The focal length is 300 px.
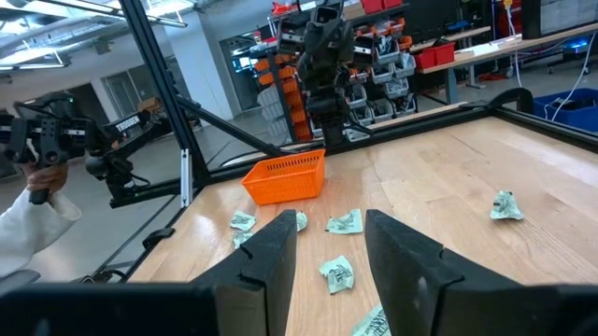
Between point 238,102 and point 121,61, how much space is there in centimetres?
194.6

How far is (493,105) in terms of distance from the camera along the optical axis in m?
0.685

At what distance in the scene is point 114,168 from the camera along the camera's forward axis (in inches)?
31.16

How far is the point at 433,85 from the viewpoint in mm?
2505

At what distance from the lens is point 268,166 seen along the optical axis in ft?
2.139

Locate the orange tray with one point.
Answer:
[284, 175]

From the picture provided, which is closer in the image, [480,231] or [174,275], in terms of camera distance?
[480,231]

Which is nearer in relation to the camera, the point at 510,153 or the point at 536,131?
the point at 510,153

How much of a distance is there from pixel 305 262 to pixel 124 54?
565.7cm

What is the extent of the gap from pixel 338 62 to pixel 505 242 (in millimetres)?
397

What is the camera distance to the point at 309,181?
1.755 ft

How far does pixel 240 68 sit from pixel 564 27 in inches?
171.26

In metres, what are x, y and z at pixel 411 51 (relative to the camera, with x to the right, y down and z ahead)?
(0.803, -0.877, 2.206)

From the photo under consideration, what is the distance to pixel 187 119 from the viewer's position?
740mm

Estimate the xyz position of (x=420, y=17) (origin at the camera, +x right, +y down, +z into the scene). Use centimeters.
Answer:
(86.7, -112.4, 218.8)

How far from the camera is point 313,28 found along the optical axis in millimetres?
517

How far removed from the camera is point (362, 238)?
15.78 inches

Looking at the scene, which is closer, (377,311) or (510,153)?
(377,311)
